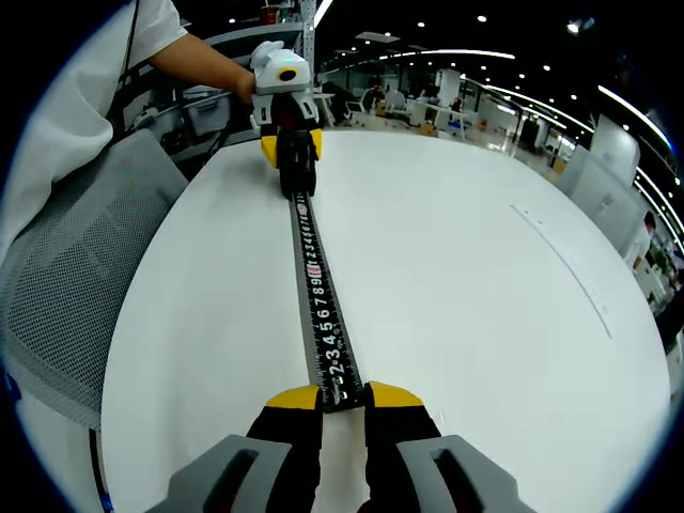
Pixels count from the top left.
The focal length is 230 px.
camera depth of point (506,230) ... 26.0 cm
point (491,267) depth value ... 20.6 cm
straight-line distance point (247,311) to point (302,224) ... 10.3 cm
